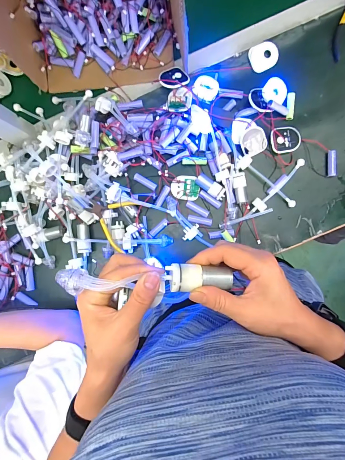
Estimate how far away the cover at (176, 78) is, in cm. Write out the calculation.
Edges: (158, 78), (189, 78)
Real size ≈ 6.2 cm
Apparent size = 189 − 158 = 31 px
Focal length ≈ 270 px
Depth = focal length × real size / apparent size = 270 × 6.2 / 31 = 54.0 cm
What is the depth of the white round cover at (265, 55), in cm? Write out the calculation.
Edges: (249, 63), (278, 49)
Real size ≈ 6.5 cm
Apparent size = √((278 − 249)² + (63 − 49)²) = 32 px
Depth = focal length × real size / apparent size = 270 × 6.5 / 32 = 54.8 cm
